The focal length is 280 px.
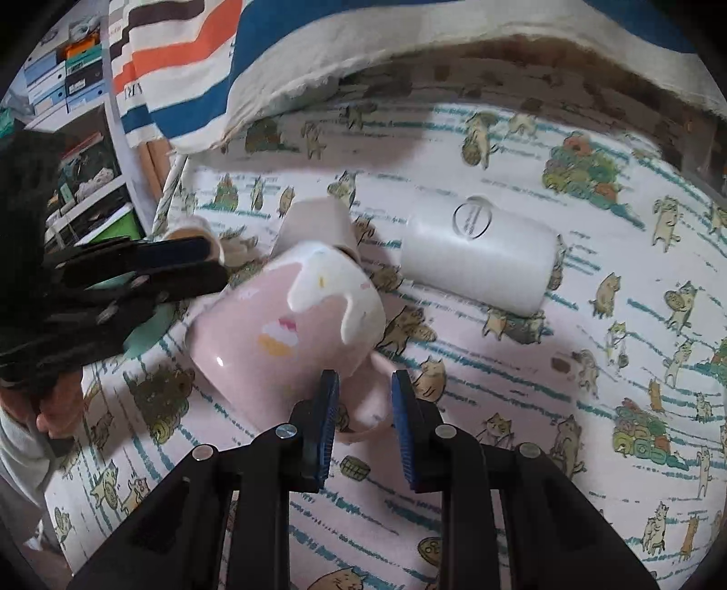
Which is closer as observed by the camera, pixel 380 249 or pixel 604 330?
pixel 604 330

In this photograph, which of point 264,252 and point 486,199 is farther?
point 264,252

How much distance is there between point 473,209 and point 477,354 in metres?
0.105

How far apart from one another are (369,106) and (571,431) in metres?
0.332

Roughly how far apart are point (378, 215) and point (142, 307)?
0.832 feet

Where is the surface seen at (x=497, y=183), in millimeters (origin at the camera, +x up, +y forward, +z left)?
(114, 219, -123)

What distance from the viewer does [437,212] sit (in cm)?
19.0

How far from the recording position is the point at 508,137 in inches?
7.30

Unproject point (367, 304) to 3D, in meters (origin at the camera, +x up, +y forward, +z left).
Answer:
(0.001, 0.142, -0.002)

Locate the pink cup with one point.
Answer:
(282, 336)

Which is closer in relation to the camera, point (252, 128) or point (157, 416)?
point (157, 416)

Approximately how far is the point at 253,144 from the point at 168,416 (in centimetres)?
36.7

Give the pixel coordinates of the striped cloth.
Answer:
[318, 59]

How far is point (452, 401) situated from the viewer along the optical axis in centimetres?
16.2

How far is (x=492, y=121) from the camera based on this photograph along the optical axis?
0.184 m

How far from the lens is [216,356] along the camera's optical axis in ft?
0.328

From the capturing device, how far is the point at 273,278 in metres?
0.128

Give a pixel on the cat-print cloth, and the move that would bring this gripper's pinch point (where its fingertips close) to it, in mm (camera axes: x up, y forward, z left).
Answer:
[568,409], offset (-32, 11, -136)

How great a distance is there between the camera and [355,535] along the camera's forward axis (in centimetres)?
10.7

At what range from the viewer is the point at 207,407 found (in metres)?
0.169
